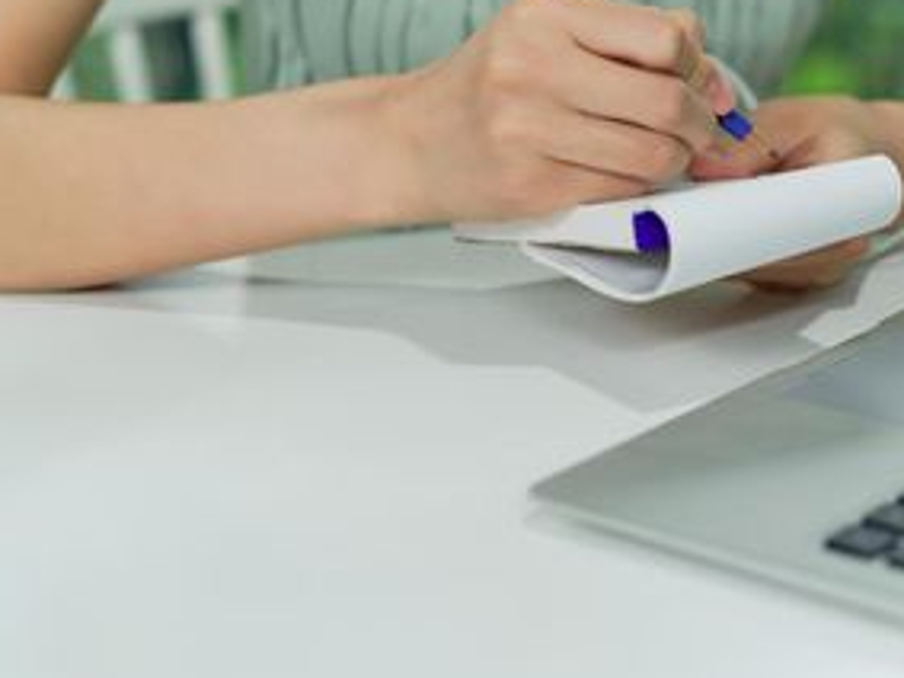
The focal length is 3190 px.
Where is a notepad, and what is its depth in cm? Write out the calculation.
Position in the image: (704, 228)
Opposite edges: (458, 238), (902, 196)
Apparent size = √((902 - 458)² + (238 - 196)²) = 446 px
Real size ≈ 18.7 cm
Depth = focal length × real size / apparent size = 3190 × 18.7 / 446 = 133.8 cm
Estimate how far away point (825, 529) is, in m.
1.160
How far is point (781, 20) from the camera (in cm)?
182.6
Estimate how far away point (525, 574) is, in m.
1.166
